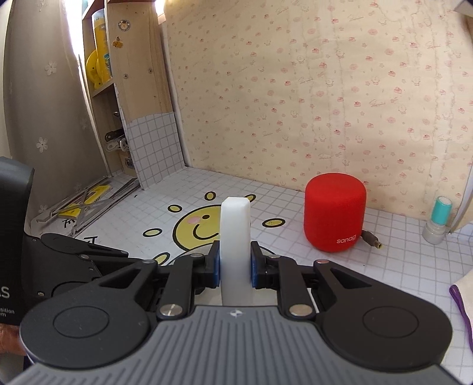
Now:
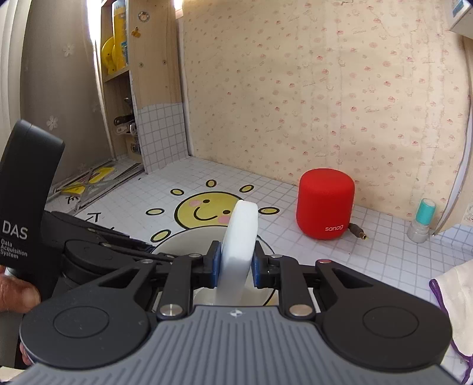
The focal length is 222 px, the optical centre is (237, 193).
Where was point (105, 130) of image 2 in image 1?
[98, 146]
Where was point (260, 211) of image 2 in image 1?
[264, 224]
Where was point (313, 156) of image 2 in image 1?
[317, 158]
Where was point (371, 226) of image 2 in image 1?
[384, 230]
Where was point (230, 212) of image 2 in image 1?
hidden
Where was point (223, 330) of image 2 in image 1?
on the gripper
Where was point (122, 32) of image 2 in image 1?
[104, 43]
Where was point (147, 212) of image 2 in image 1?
[144, 234]
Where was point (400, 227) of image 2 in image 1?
[414, 228]
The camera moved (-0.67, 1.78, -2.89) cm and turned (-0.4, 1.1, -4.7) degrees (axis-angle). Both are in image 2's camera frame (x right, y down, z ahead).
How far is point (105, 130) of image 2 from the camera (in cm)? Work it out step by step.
Match in image 1: (98, 146)
Lens distortion: too large to triangulate
Estimated depth ≈ 59.2 cm
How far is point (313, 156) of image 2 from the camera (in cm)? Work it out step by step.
Match in image 1: (317, 158)
Lens distortion: small
With the camera's turn undone = (317, 158) rotated by (0.4, -1.1, 4.7) degrees = (315, 163)
Shift in y = 163 - 156 = 7 px, too small to triangulate
Estimated depth ≈ 37.9 cm
